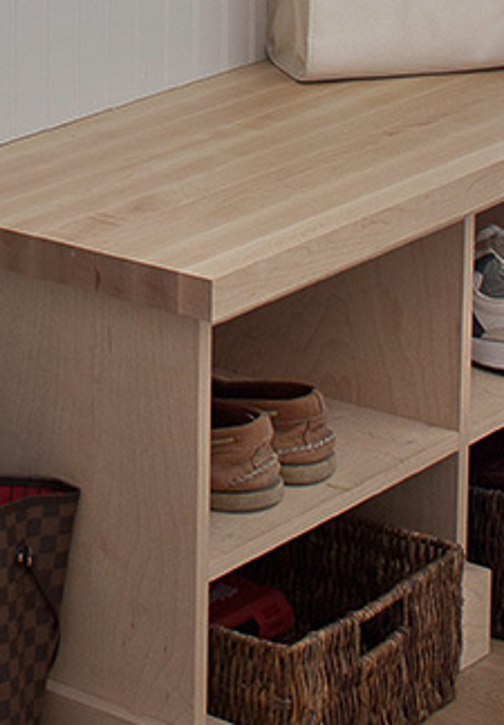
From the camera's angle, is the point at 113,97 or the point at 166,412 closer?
the point at 166,412

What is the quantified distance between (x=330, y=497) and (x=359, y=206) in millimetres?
295

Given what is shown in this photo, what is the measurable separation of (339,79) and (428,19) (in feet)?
0.42

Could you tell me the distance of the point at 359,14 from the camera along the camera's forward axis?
8.34 feet

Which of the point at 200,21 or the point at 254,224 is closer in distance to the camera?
the point at 254,224

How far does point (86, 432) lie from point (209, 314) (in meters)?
0.21

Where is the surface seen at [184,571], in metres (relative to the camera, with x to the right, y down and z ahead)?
(-0.06, 0.19, 1.98)

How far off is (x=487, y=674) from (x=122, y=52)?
0.80m

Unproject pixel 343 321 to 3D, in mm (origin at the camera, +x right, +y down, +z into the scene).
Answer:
(99, -45, 2376)

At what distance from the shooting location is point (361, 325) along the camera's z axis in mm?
2363

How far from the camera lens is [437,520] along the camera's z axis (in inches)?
93.0

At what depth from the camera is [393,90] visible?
255cm

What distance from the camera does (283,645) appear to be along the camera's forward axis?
205 cm

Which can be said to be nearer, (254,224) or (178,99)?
(254,224)

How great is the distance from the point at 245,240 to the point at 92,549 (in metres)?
0.32

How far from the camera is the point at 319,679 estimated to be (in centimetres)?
208

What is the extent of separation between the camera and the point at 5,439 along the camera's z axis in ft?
6.90

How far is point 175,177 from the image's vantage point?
2.20m

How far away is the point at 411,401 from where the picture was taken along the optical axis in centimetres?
235

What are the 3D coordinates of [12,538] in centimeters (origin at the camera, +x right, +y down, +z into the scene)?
(-21, 15, 195)

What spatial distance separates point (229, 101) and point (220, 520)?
60 centimetres
